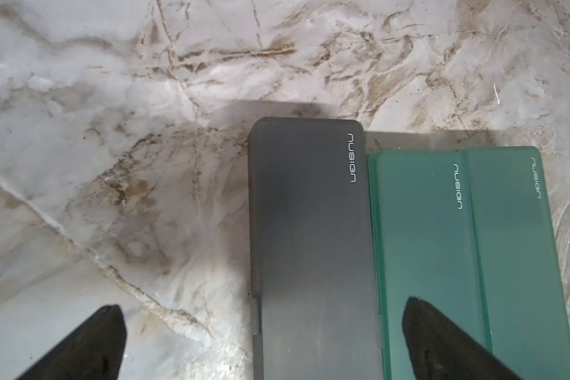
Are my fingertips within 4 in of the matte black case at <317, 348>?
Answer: Yes.
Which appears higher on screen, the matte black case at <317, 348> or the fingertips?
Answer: The fingertips.
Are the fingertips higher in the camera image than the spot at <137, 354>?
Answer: Yes.
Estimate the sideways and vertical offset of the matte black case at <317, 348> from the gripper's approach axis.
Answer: Right 1.0 in, down 2.5 in.
